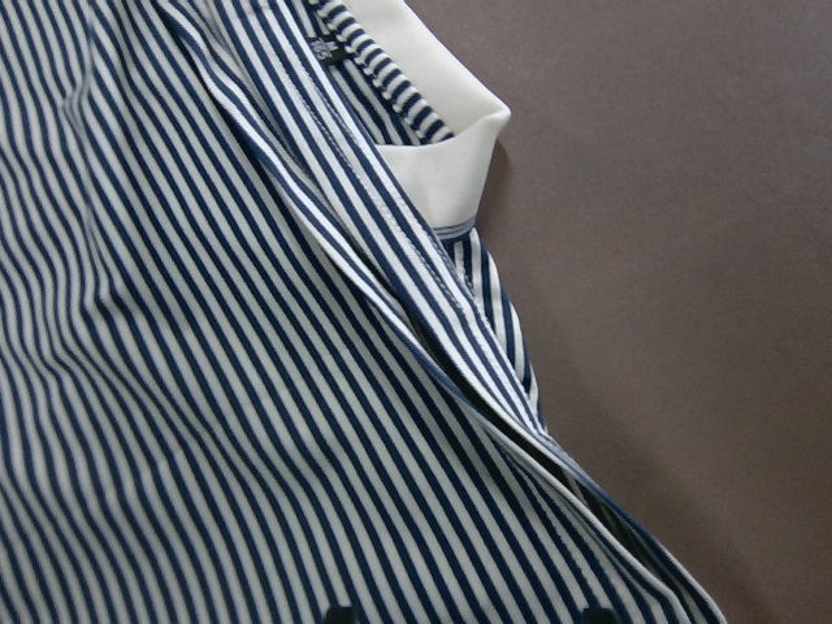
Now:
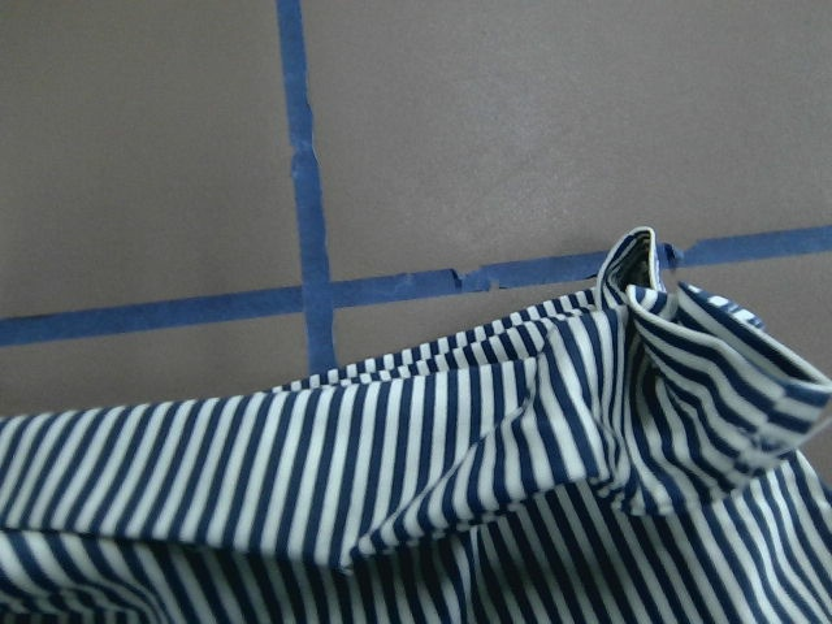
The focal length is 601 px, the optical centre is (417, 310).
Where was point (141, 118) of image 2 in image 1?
out of view
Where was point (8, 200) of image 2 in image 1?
out of view
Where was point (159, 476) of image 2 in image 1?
out of view
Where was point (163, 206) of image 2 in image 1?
out of view
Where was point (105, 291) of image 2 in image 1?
out of view
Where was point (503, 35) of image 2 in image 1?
out of view
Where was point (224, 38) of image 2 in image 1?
out of view
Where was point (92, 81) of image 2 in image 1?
out of view
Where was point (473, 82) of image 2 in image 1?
out of view
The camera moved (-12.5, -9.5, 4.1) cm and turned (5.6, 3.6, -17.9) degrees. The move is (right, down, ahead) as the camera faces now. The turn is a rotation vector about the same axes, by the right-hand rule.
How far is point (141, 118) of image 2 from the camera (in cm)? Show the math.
Same point in image 1: out of view, so can't triangulate
Depth by eye ≈ 23.1 cm
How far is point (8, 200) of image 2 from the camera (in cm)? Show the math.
Same point in image 1: out of view, so can't triangulate
Depth by eye ≈ 21.8 cm
